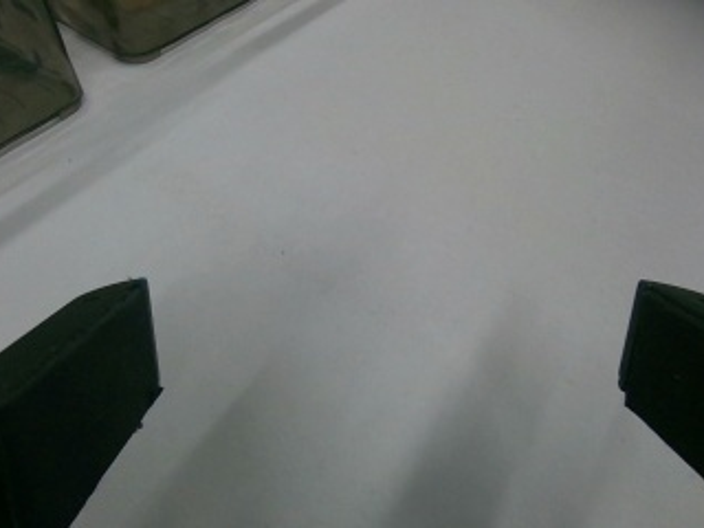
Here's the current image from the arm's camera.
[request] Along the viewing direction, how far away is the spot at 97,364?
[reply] 6.7 centimetres
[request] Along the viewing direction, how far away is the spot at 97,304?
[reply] 7.3 centimetres
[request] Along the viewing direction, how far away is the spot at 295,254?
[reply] 14.4 centimetres
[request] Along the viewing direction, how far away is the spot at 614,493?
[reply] 11.6 centimetres
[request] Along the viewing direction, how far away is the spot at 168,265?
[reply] 13.7 centimetres
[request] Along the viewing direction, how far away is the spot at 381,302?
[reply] 13.8 centimetres
